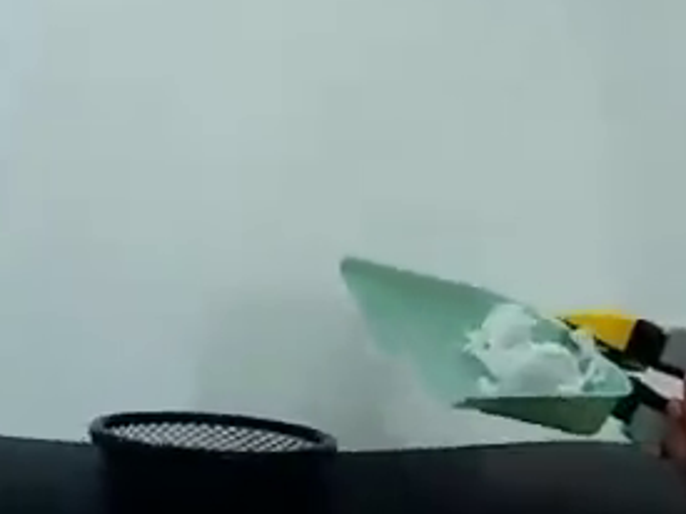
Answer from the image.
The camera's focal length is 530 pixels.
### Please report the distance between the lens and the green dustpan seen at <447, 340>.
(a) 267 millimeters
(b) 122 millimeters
a

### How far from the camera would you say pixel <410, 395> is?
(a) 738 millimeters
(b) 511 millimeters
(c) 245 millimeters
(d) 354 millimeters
a

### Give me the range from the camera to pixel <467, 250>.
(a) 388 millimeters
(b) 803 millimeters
b

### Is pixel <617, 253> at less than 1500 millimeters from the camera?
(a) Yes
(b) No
a

